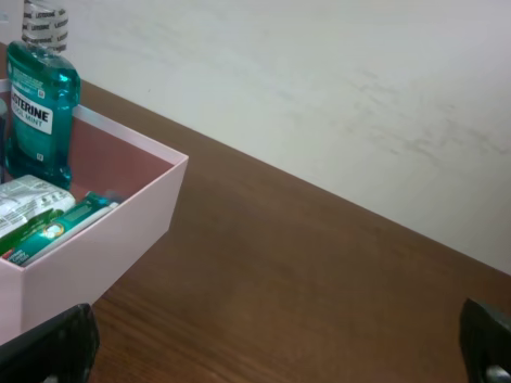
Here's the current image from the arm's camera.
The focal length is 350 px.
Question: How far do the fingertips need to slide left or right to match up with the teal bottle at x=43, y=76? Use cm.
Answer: For the fingers to line up with the teal bottle, the hand should shift 18.9 cm left.

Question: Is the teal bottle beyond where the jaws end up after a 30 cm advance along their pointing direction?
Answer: No.

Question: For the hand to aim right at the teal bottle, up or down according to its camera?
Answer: From the wrist cam's viewpoint, getting the tool on the teal bottle means going up.

